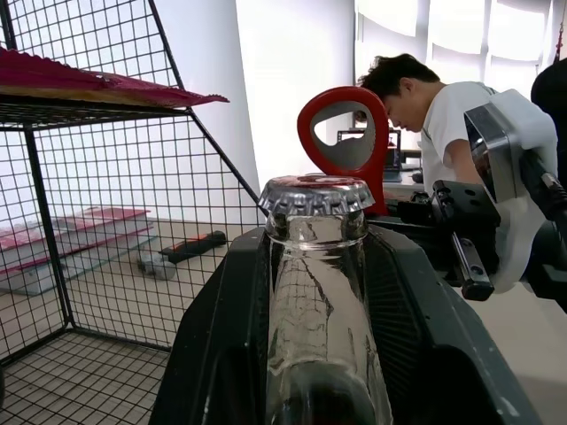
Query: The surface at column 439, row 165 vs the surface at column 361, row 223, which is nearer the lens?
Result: The surface at column 361, row 223
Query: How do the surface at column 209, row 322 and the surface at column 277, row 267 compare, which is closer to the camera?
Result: The surface at column 209, row 322
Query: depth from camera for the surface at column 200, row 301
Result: 6.8 cm
